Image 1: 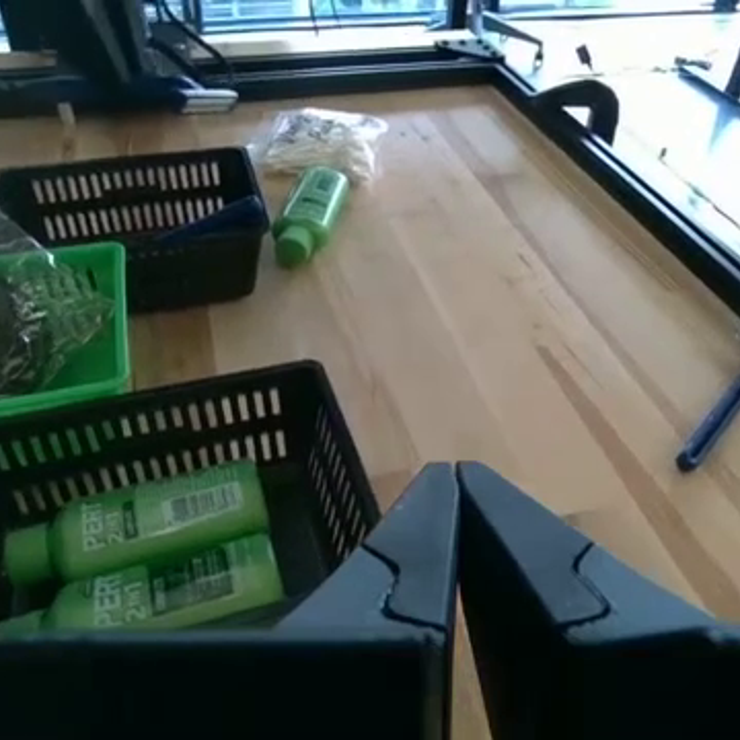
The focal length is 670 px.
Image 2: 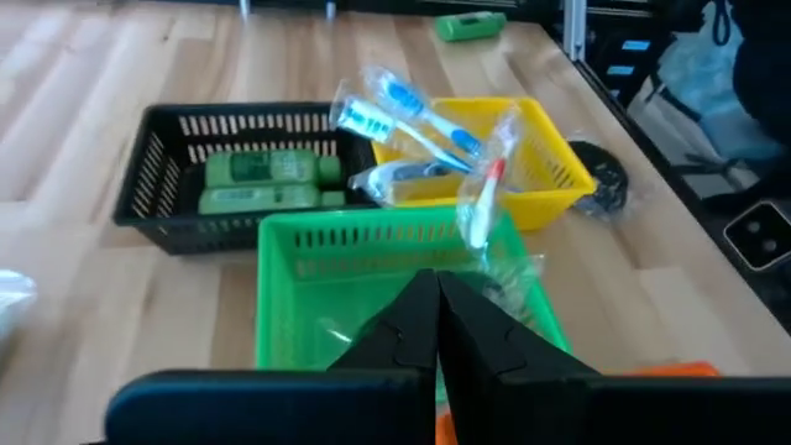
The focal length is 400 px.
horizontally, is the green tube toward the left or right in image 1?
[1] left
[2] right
1
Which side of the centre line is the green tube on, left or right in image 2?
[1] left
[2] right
1
